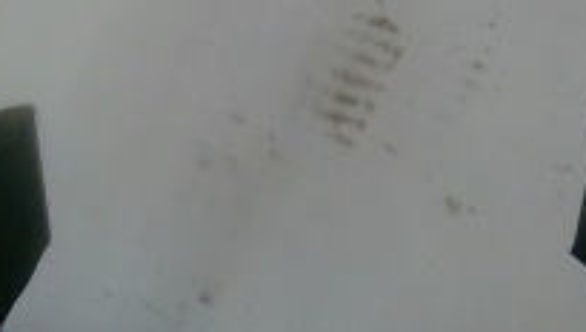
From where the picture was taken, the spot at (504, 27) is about 331 millimeters away.
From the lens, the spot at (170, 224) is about 353 millimeters away.
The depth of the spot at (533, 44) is 330 millimeters.
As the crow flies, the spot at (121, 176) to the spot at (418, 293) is 177 millimeters.
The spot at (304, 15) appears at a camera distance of 339 millimeters.
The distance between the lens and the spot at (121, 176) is 354 millimeters.
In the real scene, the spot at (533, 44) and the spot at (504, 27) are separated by 17 millimeters, point to point.
